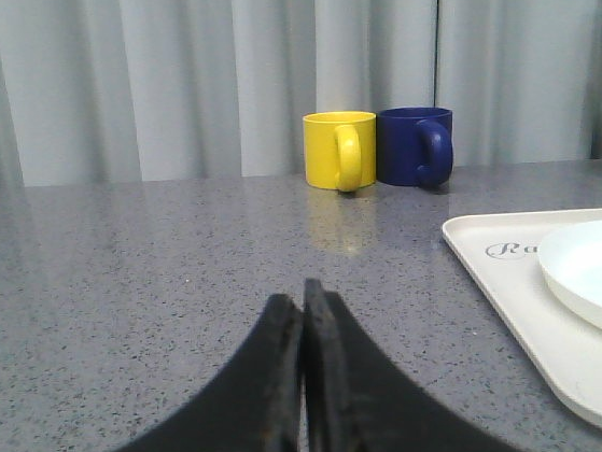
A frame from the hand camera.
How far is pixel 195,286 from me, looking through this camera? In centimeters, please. 39.4 centimeters from the camera.
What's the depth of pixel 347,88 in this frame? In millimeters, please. The camera is 671 millimeters from pixel 347,88.
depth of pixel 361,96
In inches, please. 26.9 inches or so.
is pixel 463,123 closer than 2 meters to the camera Yes.
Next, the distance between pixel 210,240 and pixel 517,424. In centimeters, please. Roughly 31.0 centimeters in a straight line.
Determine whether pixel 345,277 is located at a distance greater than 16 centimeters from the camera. Yes.
